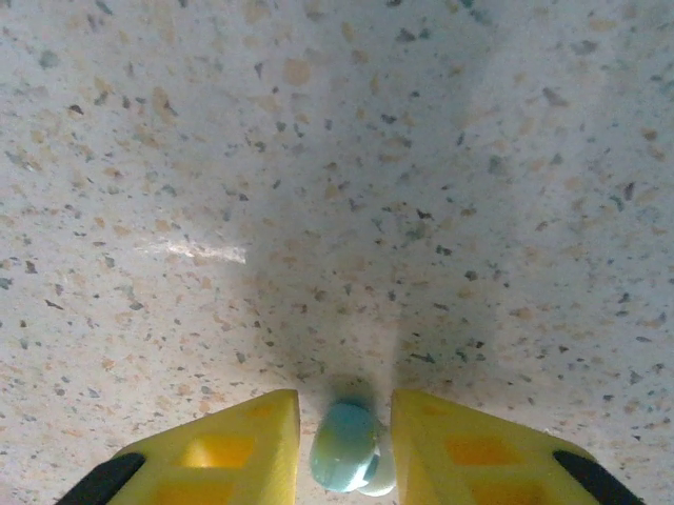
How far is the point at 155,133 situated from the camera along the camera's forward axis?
72mm

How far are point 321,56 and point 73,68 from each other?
1.67 inches

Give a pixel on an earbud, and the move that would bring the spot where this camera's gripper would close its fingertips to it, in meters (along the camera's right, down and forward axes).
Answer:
(345, 458), offset (0.000, 0.008, -0.005)

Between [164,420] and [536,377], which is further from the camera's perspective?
[164,420]

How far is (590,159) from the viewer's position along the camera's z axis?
6.6 centimetres

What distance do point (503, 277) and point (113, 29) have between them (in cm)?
7.9

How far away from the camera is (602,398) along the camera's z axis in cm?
9.0

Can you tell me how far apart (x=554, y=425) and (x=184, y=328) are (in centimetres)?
8.8

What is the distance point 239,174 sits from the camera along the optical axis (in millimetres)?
74

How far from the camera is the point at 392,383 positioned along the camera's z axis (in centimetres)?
9.5

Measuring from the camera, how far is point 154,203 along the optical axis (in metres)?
0.079

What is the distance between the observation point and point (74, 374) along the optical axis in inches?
4.15

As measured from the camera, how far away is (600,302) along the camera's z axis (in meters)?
0.078

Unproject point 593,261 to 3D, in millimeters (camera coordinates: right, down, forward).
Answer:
(46, 1, 75)

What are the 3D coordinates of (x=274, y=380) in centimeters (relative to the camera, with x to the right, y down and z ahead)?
(-1.5, 2.9, 9.8)

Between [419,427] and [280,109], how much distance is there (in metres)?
0.059

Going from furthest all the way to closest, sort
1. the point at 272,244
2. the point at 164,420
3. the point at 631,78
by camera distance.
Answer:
the point at 164,420 → the point at 272,244 → the point at 631,78

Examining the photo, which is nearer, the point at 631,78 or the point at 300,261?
the point at 631,78
